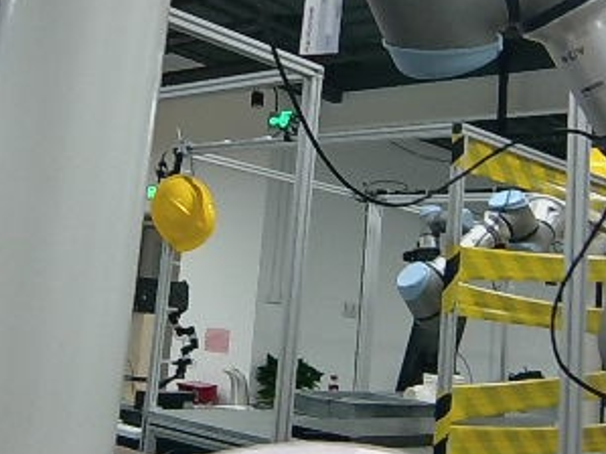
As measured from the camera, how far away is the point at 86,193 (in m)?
0.63

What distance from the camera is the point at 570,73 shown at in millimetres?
1009

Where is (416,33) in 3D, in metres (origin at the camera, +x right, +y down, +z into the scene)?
(0.118, -0.202, 0.974)

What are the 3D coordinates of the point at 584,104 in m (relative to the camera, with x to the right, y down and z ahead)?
(0.300, -0.132, 1.020)

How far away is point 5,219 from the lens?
2.049 feet

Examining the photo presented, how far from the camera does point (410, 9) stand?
959 millimetres

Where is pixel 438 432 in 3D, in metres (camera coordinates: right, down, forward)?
(0.354, 0.538, 2.578)

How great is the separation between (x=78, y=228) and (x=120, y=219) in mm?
33

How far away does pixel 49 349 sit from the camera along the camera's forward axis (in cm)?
61.8

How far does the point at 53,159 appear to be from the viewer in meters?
0.62

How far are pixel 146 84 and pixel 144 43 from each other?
1.16 inches

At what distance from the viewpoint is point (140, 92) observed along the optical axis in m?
0.66

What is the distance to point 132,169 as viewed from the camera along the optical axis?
2.158ft

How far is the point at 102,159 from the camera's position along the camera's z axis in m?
0.64
